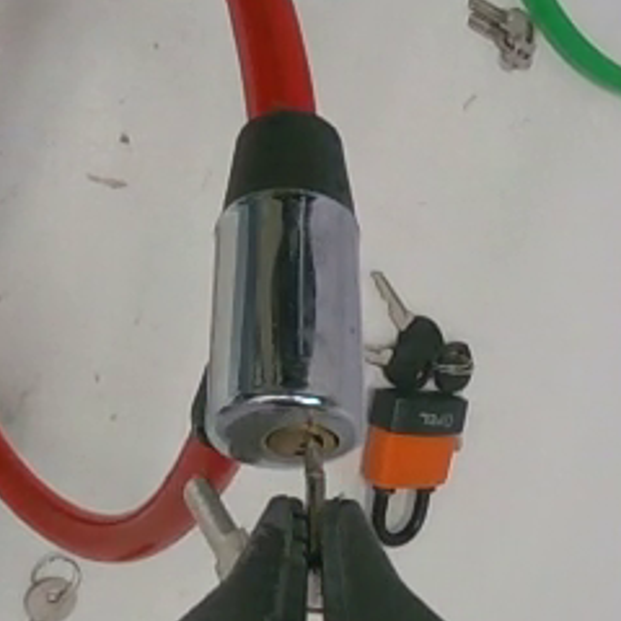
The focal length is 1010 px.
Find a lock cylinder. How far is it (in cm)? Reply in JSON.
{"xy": [285, 332], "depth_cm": 15.1}
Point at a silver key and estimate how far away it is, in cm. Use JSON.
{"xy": [50, 601], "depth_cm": 37.4}
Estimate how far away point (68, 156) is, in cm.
34.8
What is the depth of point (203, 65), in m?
0.37
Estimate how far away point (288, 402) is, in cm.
14.8
